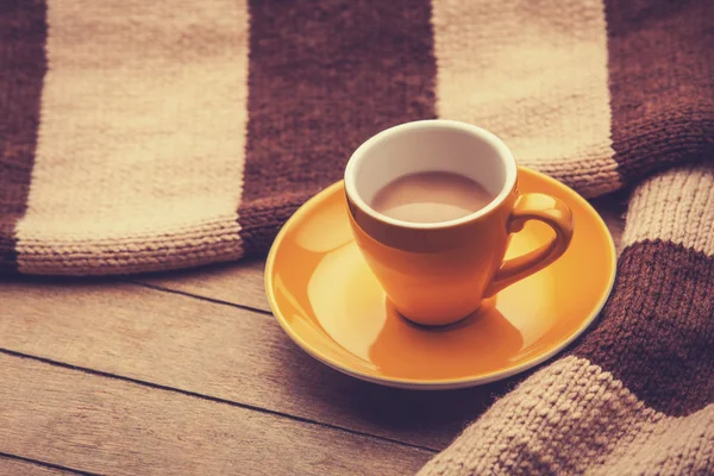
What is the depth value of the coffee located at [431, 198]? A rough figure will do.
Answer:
That's 45 cm.
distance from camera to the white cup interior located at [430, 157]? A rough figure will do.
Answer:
I'd say 45 cm.
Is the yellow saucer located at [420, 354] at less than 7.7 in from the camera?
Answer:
no
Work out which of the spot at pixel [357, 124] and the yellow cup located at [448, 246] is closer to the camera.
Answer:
It's the yellow cup located at [448, 246].
